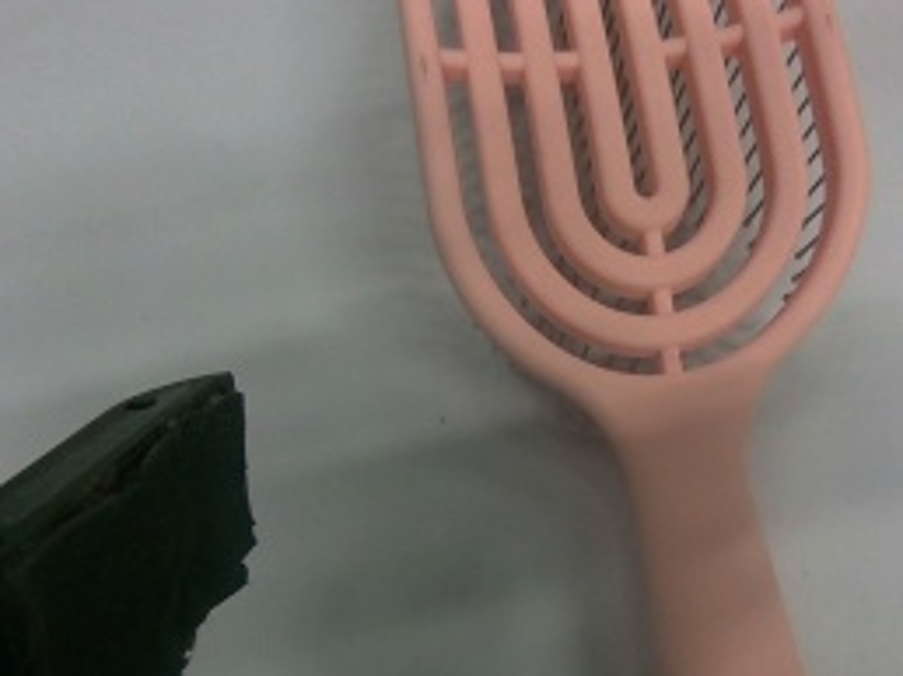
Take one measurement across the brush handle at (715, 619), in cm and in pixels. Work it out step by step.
True size: about 2.0 cm
Opposite edges: (656, 635), (782, 603)
Size in pixels = sqrt((782 - 656)^2 + (635 - 603)^2) = 130 px
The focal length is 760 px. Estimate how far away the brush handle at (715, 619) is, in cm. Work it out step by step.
Distance = focal length * true size / size in pixels = 760 * 2.0 / 130 = 11.7 cm
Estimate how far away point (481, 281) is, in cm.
11.9
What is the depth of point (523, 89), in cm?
12.6
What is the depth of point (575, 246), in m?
0.122
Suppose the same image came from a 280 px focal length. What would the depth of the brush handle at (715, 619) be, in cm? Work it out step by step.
Distance = focal length * true size / size in pixels = 280 * 2.0 / 130 = 4.3 cm
